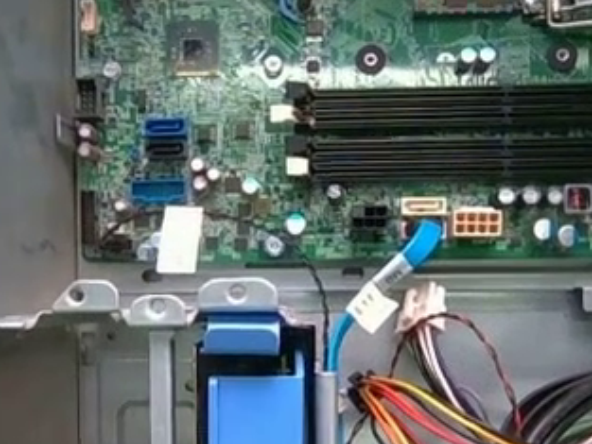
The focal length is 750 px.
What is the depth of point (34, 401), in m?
0.270
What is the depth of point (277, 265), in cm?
30.7
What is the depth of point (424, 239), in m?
0.255
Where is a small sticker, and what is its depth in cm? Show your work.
Position in the image: (184, 222)
Edges: (176, 273), (184, 207)
Size in pixels = sqrt((184 - 176)^2 + (273 - 207)^2) = 66 px
Real size: about 2.3 cm
Distance from the camera = focal length * real size / size in pixels = 750 * 2.3 / 66 = 26.1 cm
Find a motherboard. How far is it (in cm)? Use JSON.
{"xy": [330, 61], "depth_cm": 30.1}
